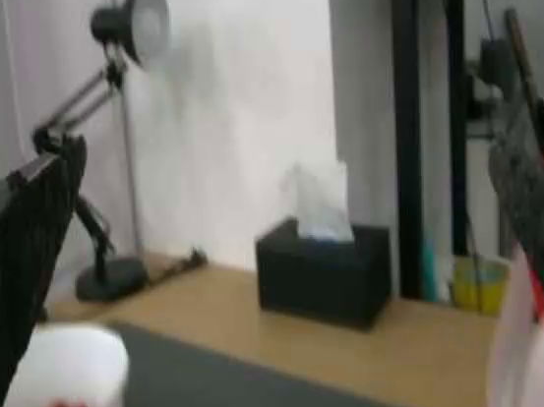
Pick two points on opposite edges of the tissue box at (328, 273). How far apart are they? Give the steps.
Real size ≈ 22.2 cm
Edge pixels: (256, 266), (389, 280)
Size in pixels = sqrt((389 - 256)^2 + (280 - 266)^2) = 134 px
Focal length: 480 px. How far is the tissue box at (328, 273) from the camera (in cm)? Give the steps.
Depth = focal length * real size / size in pixels = 480 * 22.2 / 134 = 79.5 cm
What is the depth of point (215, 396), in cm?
64.6
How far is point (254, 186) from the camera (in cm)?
96.5
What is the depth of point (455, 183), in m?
1.43
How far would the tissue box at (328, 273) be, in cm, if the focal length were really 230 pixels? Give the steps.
Depth = focal length * real size / size in pixels = 230 * 22.2 / 134 = 38.1 cm
